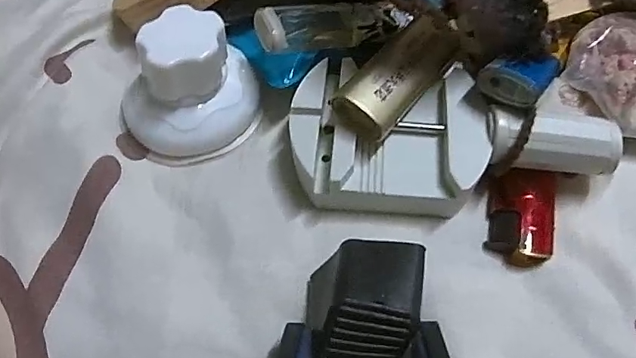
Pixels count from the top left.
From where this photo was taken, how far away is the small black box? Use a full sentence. The camera is separated from the small black box by 10.9 cm.
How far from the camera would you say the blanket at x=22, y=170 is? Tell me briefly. The depth at the blanket is 13.5 cm.
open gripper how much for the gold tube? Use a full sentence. The real-world width of the gold tube is close to 1.9 cm.
